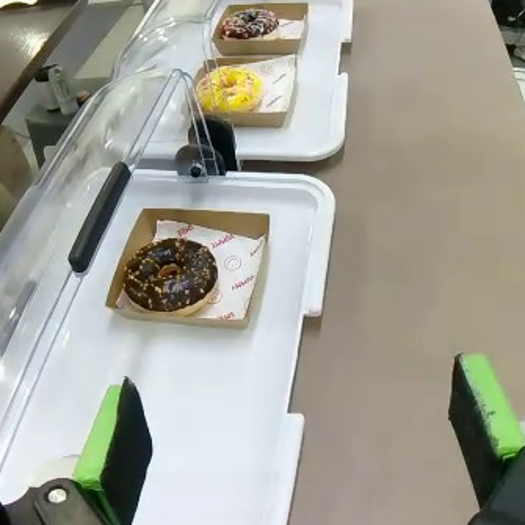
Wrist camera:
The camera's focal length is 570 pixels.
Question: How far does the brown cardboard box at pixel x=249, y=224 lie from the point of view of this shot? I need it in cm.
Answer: 59.1

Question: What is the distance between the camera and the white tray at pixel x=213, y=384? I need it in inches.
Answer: 18.9

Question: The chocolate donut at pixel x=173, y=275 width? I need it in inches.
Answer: 3.6

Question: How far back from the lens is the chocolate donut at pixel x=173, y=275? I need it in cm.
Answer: 54.9

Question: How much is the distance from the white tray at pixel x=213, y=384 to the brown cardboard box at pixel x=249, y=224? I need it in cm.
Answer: 18.0

